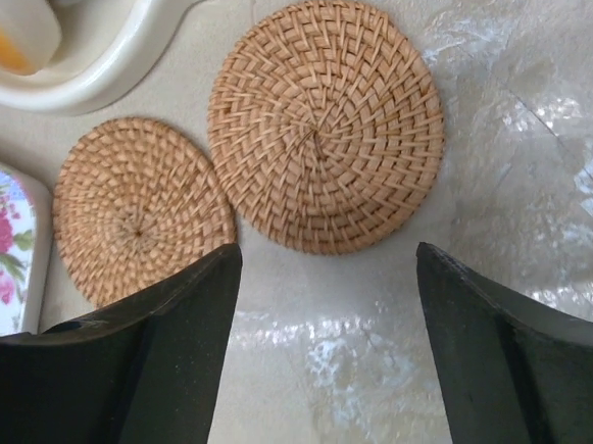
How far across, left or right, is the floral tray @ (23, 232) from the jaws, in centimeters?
left by 16.8 centimeters
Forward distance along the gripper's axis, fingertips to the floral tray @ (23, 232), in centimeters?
about 4.7 centimeters
